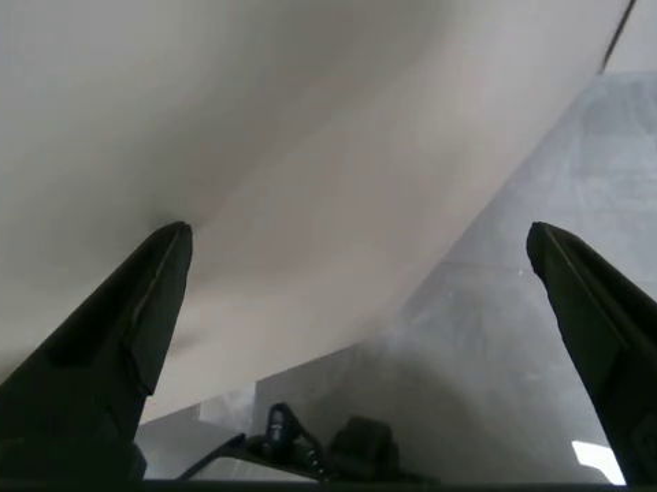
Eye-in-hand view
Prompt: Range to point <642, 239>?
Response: Approx. 0.544 meters.

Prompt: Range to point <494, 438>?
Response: Approx. 0.579 meters.

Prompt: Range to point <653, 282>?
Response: Approx. 0.536 meters.

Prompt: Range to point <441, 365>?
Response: Approx. 0.618 meters.

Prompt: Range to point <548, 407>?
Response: Approx. 0.559 meters.

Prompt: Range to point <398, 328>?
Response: Approx. 0.649 meters.

